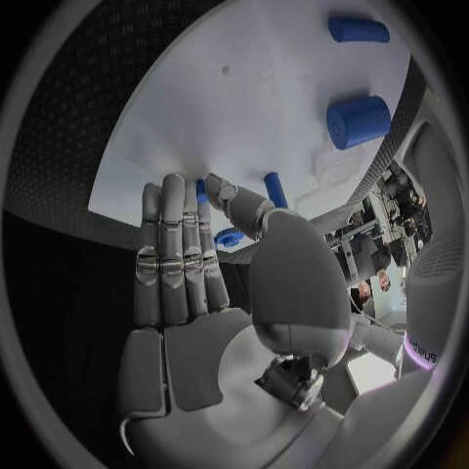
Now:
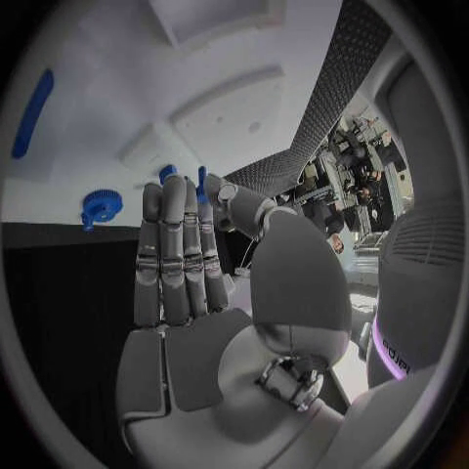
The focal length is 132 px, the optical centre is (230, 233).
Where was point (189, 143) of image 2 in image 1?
[297, 208]
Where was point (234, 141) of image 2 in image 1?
[317, 206]
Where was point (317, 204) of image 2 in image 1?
[363, 239]
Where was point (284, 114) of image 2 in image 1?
[346, 190]
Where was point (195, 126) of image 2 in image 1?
[305, 202]
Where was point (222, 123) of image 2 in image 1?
[316, 199]
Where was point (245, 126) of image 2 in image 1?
[325, 199]
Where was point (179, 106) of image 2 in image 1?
[303, 194]
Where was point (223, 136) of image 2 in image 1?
[313, 204]
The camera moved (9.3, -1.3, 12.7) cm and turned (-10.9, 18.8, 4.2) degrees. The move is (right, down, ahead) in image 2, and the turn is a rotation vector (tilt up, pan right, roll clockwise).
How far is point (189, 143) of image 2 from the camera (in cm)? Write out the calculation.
Match in image 1: (297, 208)
Lens distortion: too large to triangulate
Depth by eye: about 13.1 cm
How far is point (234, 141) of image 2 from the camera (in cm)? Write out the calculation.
Match in image 1: (317, 206)
Lens distortion: too large to triangulate
Depth by eye: about 16.0 cm
